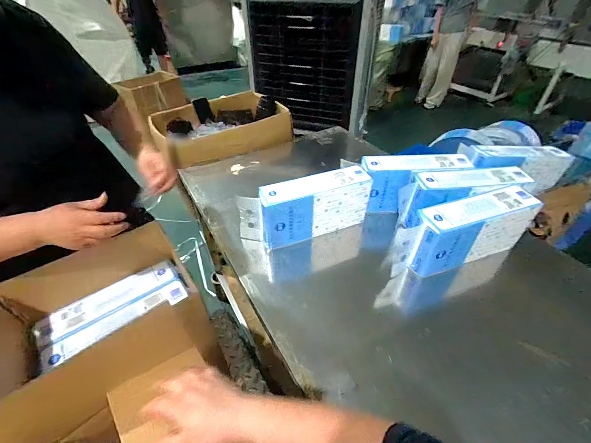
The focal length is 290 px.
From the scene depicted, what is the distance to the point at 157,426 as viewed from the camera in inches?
14.21

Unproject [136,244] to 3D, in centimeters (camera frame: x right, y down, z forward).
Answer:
(-45.7, 6.6, 83.2)

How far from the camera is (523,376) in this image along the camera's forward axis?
62.6cm

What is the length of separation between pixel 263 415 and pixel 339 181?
22.39 inches

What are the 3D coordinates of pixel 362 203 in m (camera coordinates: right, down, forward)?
(0.193, -0.053, 0.827)

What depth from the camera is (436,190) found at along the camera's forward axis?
72.6 centimetres

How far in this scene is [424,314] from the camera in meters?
0.766

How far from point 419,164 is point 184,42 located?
112.9 cm

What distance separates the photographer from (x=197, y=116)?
4.446 ft

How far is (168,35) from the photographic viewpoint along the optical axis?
1192 millimetres

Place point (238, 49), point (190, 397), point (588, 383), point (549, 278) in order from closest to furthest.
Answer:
point (190, 397) < point (588, 383) < point (549, 278) < point (238, 49)

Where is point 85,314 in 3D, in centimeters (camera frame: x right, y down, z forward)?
(-49.5, 22.0, 68.1)

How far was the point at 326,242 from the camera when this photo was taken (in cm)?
87.4

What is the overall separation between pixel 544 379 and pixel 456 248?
0.311 metres

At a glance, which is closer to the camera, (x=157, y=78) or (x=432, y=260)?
(x=432, y=260)

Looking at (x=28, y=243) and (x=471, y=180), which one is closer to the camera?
(x=28, y=243)

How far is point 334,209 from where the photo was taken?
2.620 feet

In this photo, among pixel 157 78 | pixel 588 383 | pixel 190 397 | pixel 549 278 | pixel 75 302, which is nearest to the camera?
pixel 190 397

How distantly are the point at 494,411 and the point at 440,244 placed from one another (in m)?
0.342

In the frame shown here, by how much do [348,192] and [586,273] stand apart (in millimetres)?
654

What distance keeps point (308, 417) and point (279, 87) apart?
153.5cm

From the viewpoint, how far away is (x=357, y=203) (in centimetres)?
81.8

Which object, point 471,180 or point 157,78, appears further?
point 157,78
